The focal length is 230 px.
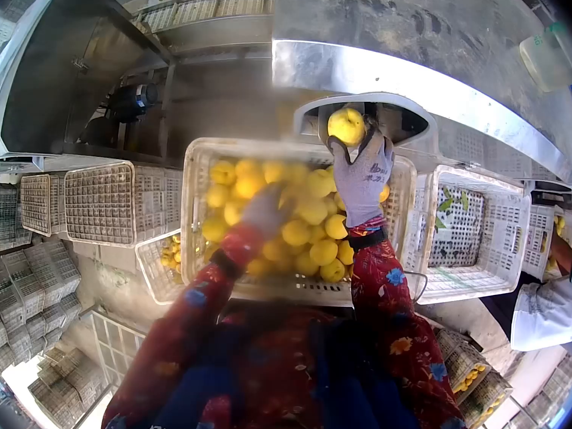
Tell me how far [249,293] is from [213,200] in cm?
25.5

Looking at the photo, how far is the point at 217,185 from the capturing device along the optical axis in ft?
1.918

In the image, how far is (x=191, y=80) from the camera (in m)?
1.130

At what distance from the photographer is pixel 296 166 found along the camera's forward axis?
548 mm

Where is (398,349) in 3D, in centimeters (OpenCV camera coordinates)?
(16.0, 18.4, 25.4)

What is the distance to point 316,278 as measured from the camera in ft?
2.084

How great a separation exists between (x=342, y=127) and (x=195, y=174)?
351mm

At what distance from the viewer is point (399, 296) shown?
313mm

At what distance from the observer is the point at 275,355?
267 mm

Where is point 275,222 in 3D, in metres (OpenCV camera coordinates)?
(-0.020, 0.014, 0.423)

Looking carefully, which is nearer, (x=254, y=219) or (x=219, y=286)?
(x=219, y=286)

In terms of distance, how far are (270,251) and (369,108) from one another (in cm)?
41.1

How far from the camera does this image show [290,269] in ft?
2.066

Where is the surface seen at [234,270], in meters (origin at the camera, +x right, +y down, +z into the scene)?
(-0.087, 0.095, 0.383)

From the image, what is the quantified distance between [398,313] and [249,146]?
425 millimetres

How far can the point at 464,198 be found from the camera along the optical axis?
2.529 feet

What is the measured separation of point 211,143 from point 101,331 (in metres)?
2.517

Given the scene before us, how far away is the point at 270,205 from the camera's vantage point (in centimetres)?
42.8

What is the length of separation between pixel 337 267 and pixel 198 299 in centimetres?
37.0

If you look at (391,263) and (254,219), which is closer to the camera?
(391,263)
